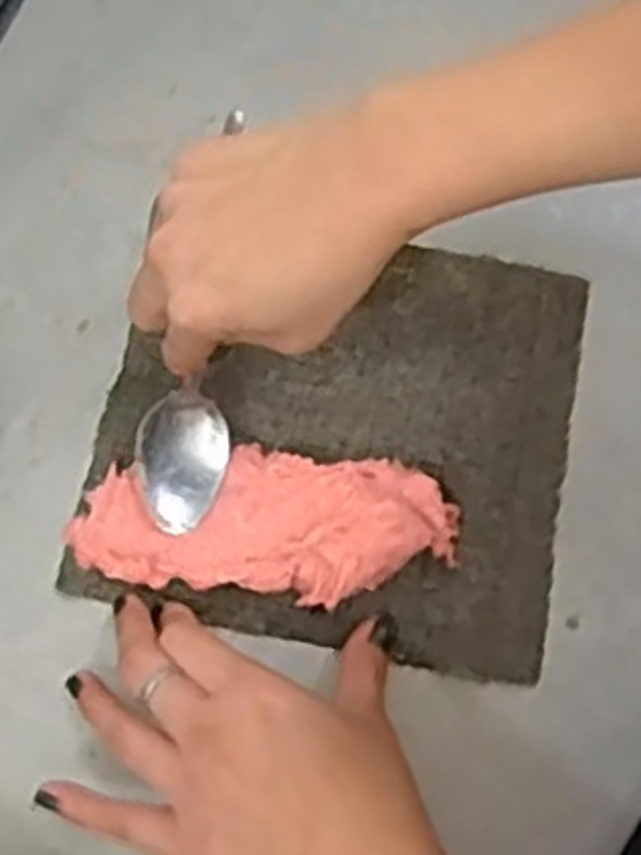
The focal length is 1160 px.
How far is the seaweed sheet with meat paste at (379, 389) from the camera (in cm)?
49.5
